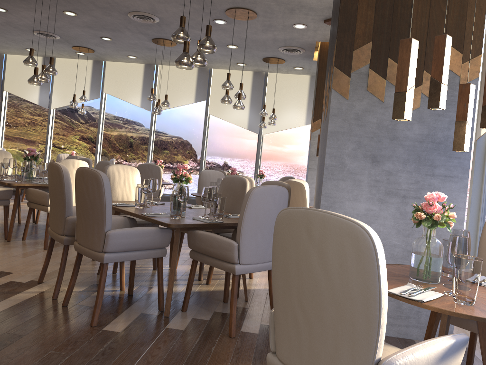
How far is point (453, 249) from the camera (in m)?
1.689
